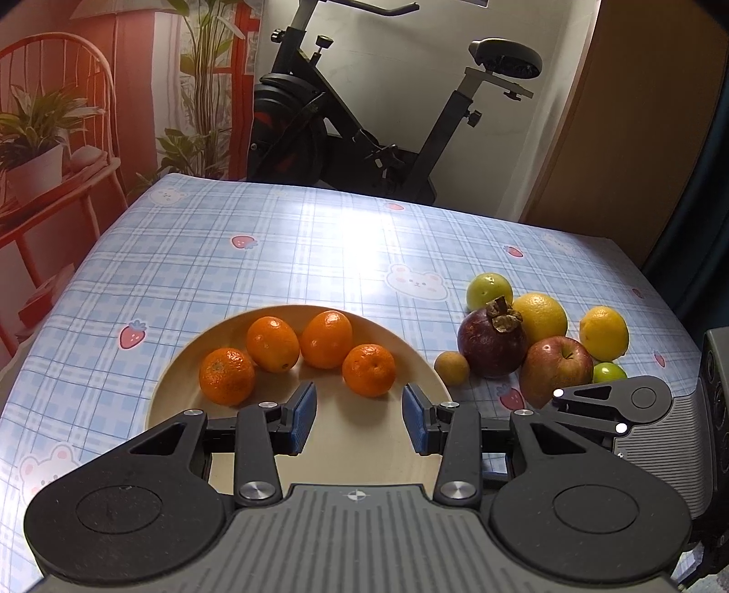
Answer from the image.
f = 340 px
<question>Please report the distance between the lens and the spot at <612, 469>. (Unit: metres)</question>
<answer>Relative to the camera, the spot at <612, 469> sits at a depth of 0.052 metres.</answer>
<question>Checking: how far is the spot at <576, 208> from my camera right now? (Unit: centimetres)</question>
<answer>The camera sees the spot at <576, 208> at a depth of 59.0 centimetres.</answer>
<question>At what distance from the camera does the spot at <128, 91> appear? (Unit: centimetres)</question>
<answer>Along the camera's viewing axis, the spot at <128, 91> is 50.7 centimetres out.</answer>
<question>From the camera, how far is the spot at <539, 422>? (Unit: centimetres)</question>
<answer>In camera coordinates, the spot at <539, 422> has a depth of 8.5 centimetres.</answer>
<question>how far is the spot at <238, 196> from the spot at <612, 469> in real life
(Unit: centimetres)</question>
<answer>The spot at <238, 196> lies at a distance from the spot at <612, 469> of about 46.8 centimetres.</answer>
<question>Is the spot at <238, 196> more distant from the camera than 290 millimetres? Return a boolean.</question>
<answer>true</answer>
